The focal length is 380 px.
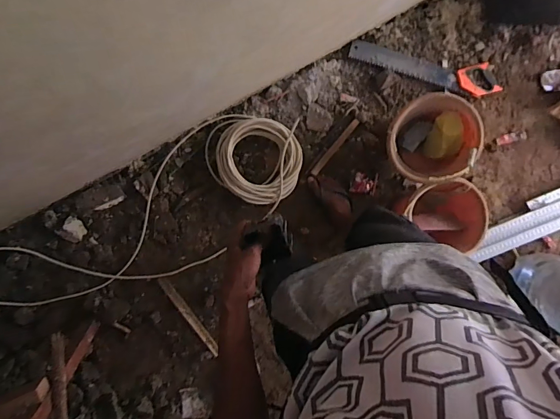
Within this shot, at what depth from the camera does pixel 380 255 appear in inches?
22.50

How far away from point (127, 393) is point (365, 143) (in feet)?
4.012

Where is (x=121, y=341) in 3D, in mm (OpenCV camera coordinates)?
(-559, 458, 1299)

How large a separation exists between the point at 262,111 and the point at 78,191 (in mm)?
705

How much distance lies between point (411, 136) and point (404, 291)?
1.041 metres

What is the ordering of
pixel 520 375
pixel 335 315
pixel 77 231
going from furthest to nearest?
pixel 77 231, pixel 335 315, pixel 520 375

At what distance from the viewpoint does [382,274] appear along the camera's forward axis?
1.698ft

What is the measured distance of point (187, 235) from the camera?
1357 millimetres

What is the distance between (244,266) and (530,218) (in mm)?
1328

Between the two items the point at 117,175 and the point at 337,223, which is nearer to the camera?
the point at 117,175

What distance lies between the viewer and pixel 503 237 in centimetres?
149.4

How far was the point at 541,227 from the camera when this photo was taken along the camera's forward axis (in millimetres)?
1516

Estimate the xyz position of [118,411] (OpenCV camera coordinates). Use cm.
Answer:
(-56.0, 69.0, 129.3)

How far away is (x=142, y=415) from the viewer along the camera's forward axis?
1.314 meters

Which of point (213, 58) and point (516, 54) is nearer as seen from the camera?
point (213, 58)

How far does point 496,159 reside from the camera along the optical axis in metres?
1.521

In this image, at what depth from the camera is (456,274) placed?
531mm

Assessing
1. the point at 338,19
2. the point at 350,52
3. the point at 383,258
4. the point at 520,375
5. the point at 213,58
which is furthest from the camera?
the point at 350,52

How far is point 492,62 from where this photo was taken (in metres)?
1.461

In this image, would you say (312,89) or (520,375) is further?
(312,89)

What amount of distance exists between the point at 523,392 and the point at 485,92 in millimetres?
1362

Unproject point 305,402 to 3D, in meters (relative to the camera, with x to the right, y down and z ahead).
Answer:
(0.023, 0.194, 0.401)

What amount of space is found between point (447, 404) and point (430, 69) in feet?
4.449
